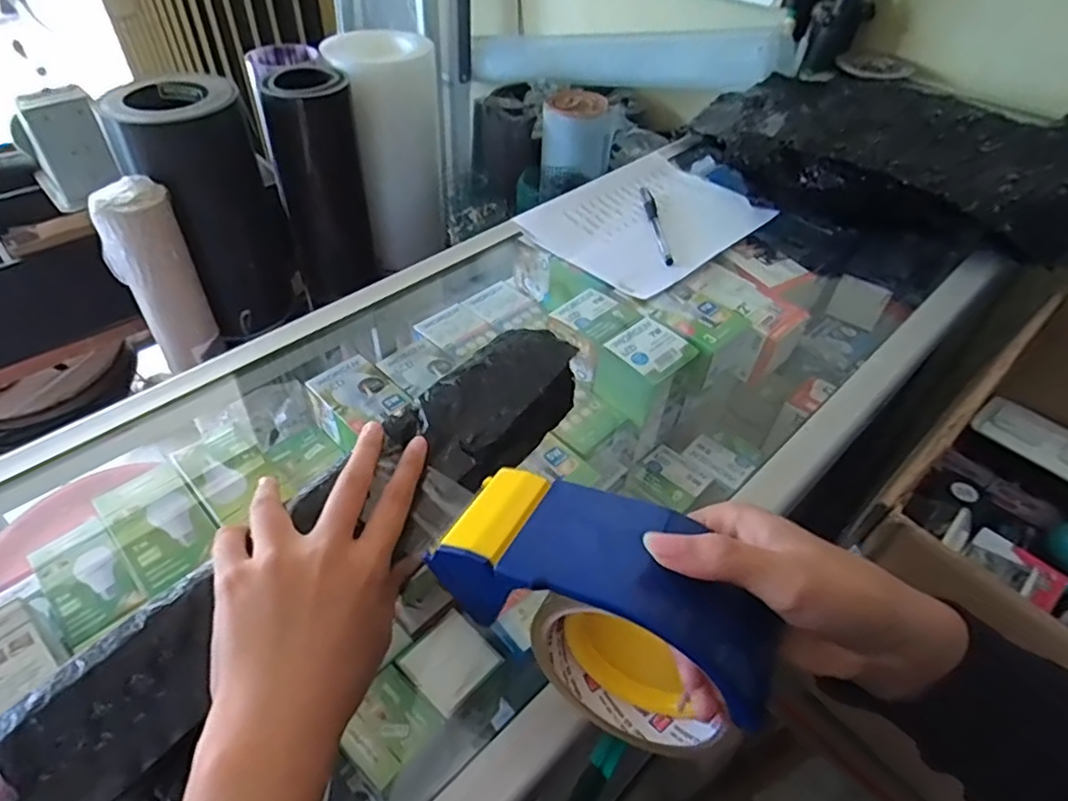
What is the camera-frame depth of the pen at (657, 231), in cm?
65.5
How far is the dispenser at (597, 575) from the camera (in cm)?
26.8
